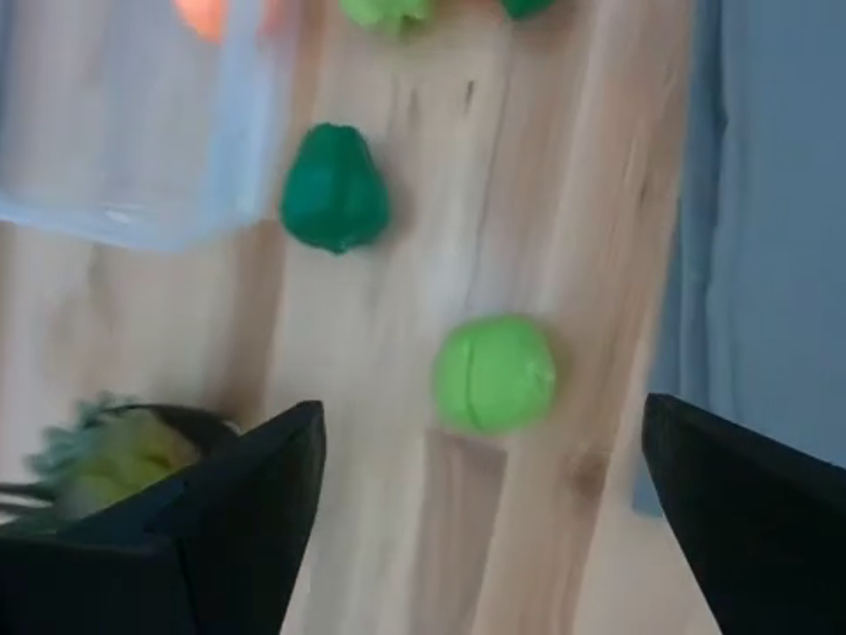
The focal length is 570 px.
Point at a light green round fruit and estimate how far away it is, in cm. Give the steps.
Location: (494, 373)
Edges: (432, 374), (556, 374)
Size in pixels = 556 - 432 = 124 px
Actual size ≈ 4.9 cm
Depth = focal length * actual size / size in pixels = 570 * 4.9 / 124 = 22.5 cm
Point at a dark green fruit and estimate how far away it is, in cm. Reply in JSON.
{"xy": [332, 187], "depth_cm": 23.7}
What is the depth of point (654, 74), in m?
0.234
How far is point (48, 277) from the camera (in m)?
0.347
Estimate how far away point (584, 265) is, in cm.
24.6
